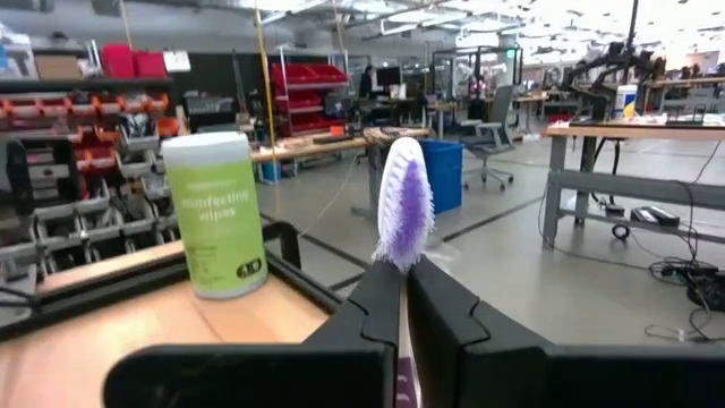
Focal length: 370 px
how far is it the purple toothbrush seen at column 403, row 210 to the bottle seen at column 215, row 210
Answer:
0.41 m
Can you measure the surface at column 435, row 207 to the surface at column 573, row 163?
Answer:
1.15 m
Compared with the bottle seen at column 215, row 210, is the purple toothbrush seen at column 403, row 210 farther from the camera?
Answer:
no
